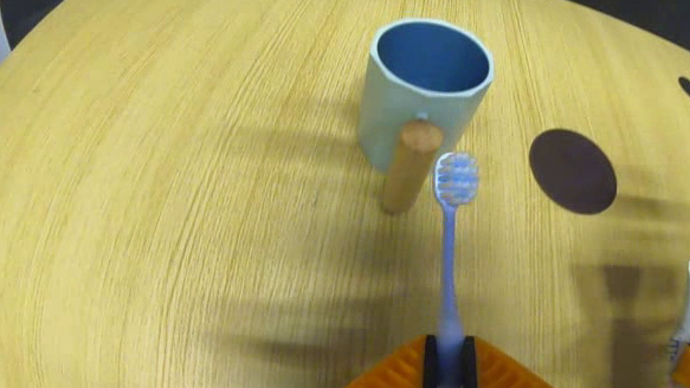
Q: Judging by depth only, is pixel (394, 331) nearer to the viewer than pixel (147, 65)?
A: yes
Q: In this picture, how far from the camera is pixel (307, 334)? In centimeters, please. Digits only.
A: 24.0
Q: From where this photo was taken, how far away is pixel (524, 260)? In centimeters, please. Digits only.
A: 26.9
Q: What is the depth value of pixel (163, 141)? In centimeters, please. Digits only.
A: 30.6
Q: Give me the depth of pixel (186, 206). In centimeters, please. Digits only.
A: 27.8
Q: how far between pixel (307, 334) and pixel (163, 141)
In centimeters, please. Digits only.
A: 21.5
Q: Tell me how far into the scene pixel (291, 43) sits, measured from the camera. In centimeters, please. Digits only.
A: 37.0
